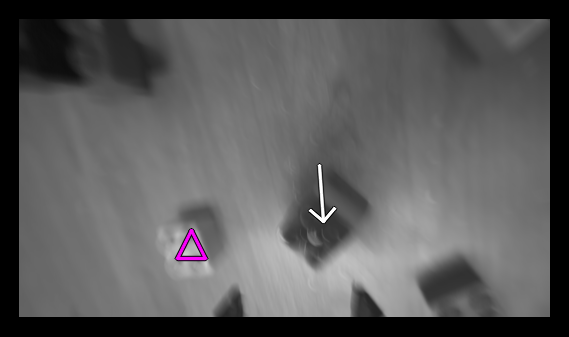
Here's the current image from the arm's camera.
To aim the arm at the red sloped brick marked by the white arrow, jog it 12 mm to the right and 21 mm up.
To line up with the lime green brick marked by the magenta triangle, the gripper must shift left.
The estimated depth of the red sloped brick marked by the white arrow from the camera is 112 mm.
